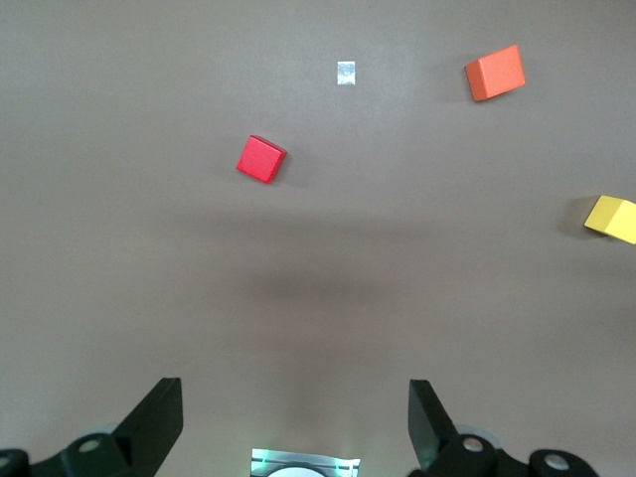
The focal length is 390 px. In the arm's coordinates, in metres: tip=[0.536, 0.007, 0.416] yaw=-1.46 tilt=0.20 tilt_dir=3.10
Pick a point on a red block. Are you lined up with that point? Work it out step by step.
Red block: at (261, 158)
Spot straight below the gripper: (322, 203)
Gap right in the image ~ -0.078 m
Gap up in the image ~ 0.070 m
Image right, in the arm's axes = (cos(yaw), sin(yaw)) = (cos(-1.46), sin(-1.46)) = (0.111, -0.994)
Image up, in the arm's axes = (-sin(yaw), cos(yaw)) = (0.994, 0.111)
Move = gap right * image right + gap up * image up = -0.078 * (0.111, -0.994) + 0.070 * (0.994, 0.111) = (0.061, 0.085) m
Target = tip + move = (0.536, 0.007) + (0.061, 0.085) = (0.597, 0.092) m
Distance to move = sqrt(0.061**2 + 0.085**2) = 0.105 m
Lined up (within 0.02 m)? 0.105 >= 0.02, so no
